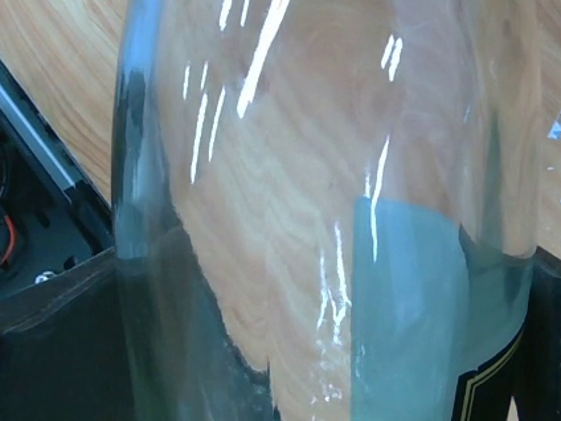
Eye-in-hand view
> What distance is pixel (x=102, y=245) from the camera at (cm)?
37.1 centimeters
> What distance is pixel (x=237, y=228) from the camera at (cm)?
10.9 centimeters
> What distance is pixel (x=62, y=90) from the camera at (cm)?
38.2 centimeters
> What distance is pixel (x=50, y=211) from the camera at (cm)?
37.5 centimeters
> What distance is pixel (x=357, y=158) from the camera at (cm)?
10.7 centimeters
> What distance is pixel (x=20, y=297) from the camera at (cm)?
10.5 centimeters
